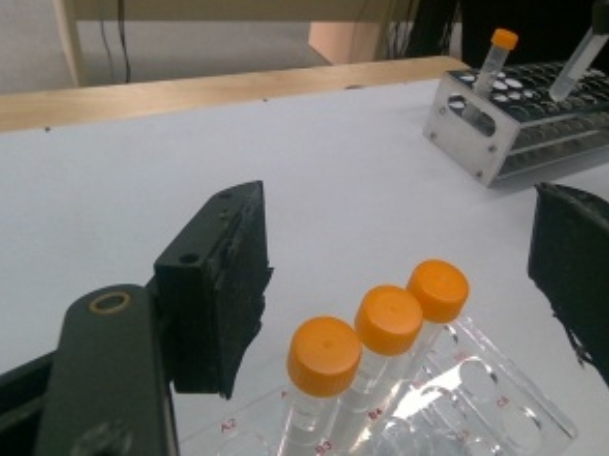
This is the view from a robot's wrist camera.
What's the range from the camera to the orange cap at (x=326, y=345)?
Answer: Approximately 0.131m.
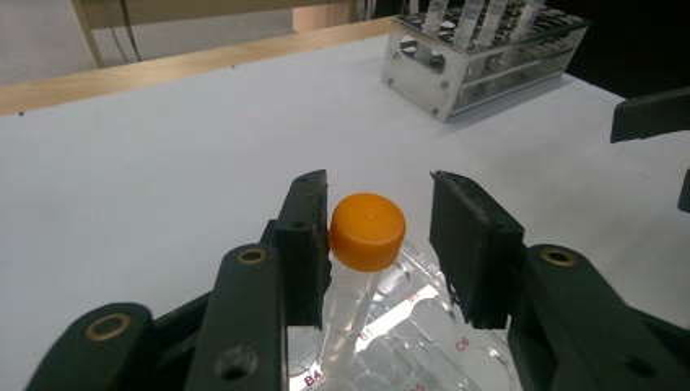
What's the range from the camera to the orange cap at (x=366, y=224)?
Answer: Approximately 0.097m.
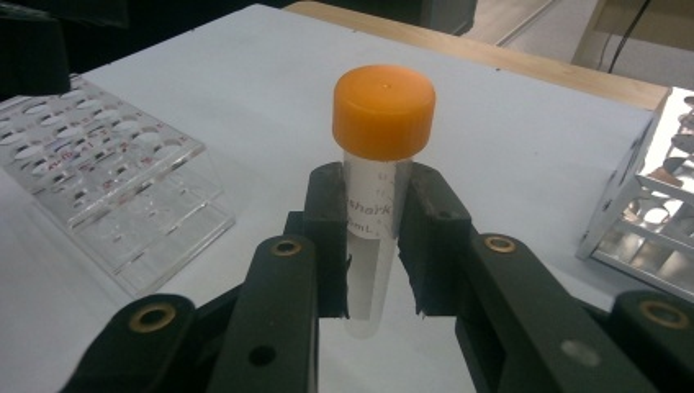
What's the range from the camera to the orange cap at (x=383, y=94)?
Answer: Approximately 0.062m.
